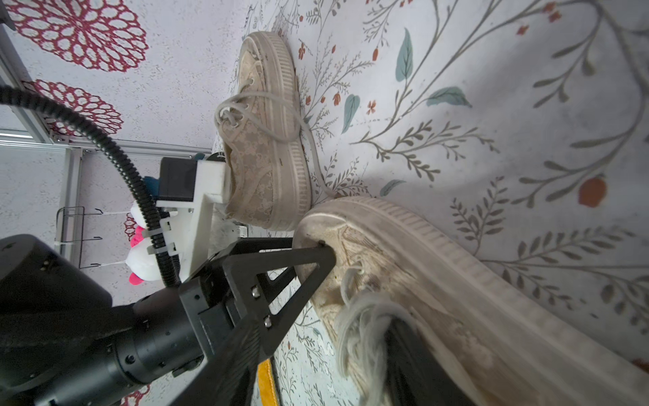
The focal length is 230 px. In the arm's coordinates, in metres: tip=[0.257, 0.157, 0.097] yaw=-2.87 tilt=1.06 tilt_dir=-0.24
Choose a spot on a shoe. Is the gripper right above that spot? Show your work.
Shoe: pixel (382, 234)
Going straight down, the gripper lands at: (440, 285)
Gap right in the image ~ -0.012 m
Gap up in the image ~ 0.031 m
Image right, in the arm's axes = (cos(yaw), sin(yaw)) = (cos(-2.87), sin(-2.87)) = (-0.963, -0.268)
Image up, in the arm's axes = (-sin(yaw), cos(yaw)) = (0.268, -0.963)
Move = gap right * image right + gap up * image up = -0.012 * (-0.963, -0.268) + 0.031 * (0.268, -0.963) = (0.020, -0.027) m
Goal = tip + move = (0.257, 0.157) + (0.020, -0.027) = (0.277, 0.130) m
Distance to move = sqrt(0.020**2 + (-0.027)**2) = 0.034 m
Lined up (within 0.02 m)? 0.034 >= 0.02, so no
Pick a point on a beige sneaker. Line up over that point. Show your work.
Beige sneaker: pixel (258, 119)
Going straight down, the gripper lands at: (440, 285)
Gap right in the image ~ -0.172 m
Gap up in the image ~ 0.129 m
Image right, in the arm's axes = (cos(yaw), sin(yaw)) = (cos(-2.87), sin(-2.87)) = (-0.963, -0.268)
Image up, in the arm's axes = (-sin(yaw), cos(yaw)) = (0.268, -0.963)
Move = gap right * image right + gap up * image up = -0.172 * (-0.963, -0.268) + 0.129 * (0.268, -0.963) = (0.200, -0.078) m
Goal = tip + move = (0.257, 0.157) + (0.200, -0.078) = (0.457, 0.079) m
Distance to move = sqrt(0.200**2 + (-0.078)**2) = 0.215 m
Already lined up (within 0.02 m)? 0.215 >= 0.02, so no
